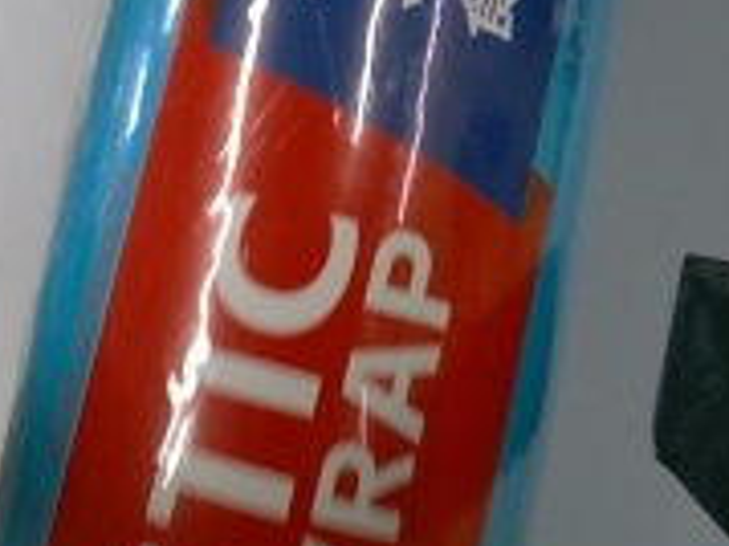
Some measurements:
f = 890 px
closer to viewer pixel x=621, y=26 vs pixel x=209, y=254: pixel x=209, y=254
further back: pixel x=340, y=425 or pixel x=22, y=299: pixel x=22, y=299
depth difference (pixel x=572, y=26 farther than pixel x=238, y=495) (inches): 0.8
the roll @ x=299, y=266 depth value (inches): 3.7
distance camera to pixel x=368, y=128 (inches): 3.9
